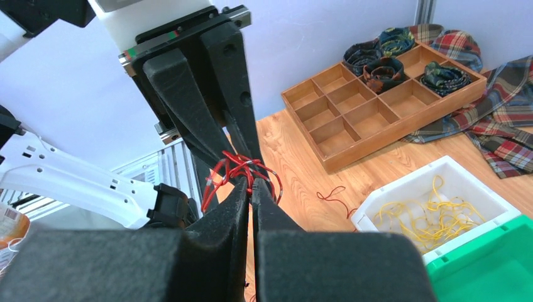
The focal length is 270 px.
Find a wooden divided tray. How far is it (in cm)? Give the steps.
Position in the image: (352, 121)
Endpoints: (304, 134), (450, 59)
Apparent span = sqrt((450 - 304)^2 + (134 - 59)^2) = 164 px
Real span ≈ 34.7 cm
Distance = focal length * real span / apparent span = 270 * 34.7 / 164 = 57.1 cm
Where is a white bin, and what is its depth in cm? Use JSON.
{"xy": [412, 187], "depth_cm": 43.5}
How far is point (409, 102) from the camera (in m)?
0.594
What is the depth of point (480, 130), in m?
0.521
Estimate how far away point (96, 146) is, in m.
0.685
